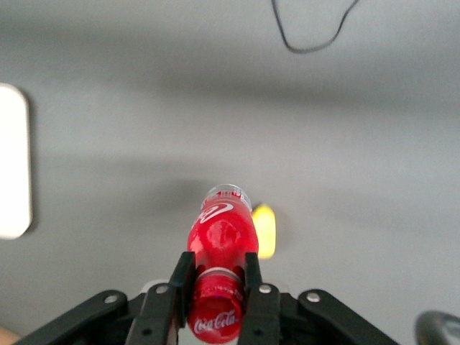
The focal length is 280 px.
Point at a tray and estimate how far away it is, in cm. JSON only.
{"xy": [13, 173], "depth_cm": 48.2}
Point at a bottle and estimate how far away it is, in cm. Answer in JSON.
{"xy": [219, 230], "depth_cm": 16.9}
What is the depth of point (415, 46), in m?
0.439
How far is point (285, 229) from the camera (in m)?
0.500
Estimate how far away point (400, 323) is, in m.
0.535
